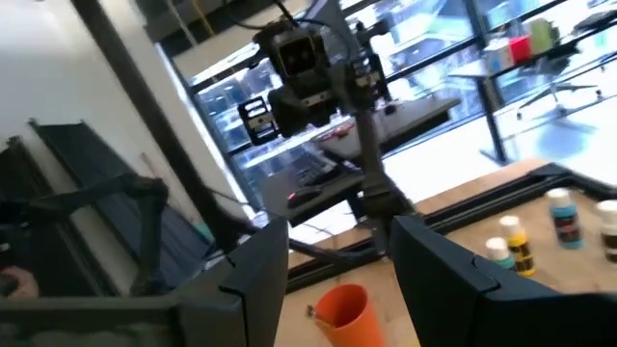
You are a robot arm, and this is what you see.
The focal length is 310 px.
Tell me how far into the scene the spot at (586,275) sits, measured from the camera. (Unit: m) 0.454
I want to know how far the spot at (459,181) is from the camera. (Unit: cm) 255.7
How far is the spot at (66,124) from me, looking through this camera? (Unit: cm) 279.2
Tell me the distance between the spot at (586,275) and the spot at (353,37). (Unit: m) 0.841
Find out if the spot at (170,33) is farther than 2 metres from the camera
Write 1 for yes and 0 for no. 1
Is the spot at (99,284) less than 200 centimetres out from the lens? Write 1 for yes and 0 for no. 0
